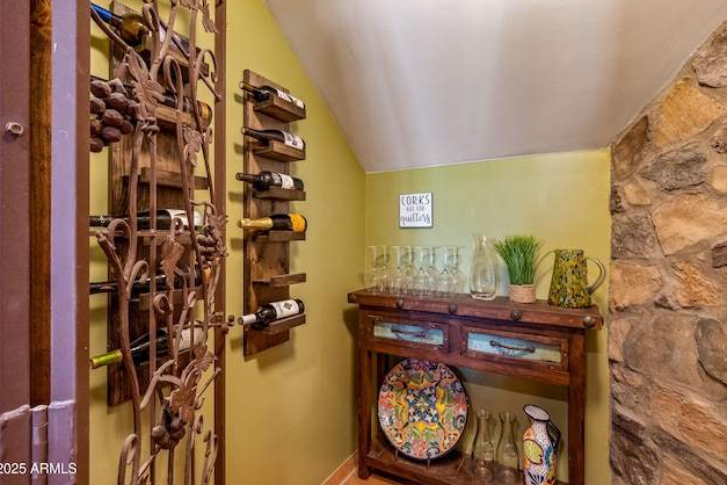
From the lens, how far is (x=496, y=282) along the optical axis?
1492 mm

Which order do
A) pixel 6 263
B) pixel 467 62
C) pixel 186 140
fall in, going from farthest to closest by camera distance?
pixel 467 62 > pixel 186 140 > pixel 6 263

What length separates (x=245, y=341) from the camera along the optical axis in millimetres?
1116

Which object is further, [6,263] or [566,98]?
[566,98]

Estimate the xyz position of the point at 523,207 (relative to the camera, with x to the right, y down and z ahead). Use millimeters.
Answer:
(701, -155, 1466)

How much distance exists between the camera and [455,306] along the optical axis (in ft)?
4.25

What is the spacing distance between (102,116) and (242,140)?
0.64 m

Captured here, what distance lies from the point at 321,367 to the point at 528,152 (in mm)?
1301

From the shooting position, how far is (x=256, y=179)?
1.09 meters

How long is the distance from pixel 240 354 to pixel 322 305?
1.54 feet

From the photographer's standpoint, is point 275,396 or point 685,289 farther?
point 275,396

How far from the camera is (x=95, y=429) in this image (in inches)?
29.1

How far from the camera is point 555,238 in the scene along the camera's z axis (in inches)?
55.5

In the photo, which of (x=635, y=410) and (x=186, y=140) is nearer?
(x=186, y=140)

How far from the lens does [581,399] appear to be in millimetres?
1176

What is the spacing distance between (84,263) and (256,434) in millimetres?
979

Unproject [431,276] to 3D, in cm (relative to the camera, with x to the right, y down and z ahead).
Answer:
(32, 16, 156)

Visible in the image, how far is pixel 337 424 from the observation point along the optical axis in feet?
5.26

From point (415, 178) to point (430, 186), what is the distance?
0.09 meters

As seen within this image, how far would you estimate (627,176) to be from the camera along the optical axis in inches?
48.4

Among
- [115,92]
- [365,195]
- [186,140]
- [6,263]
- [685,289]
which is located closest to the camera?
[6,263]

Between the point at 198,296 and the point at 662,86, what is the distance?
156 centimetres

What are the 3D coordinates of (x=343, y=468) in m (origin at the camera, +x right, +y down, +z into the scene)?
(-0.09, 1.08, 1.60)
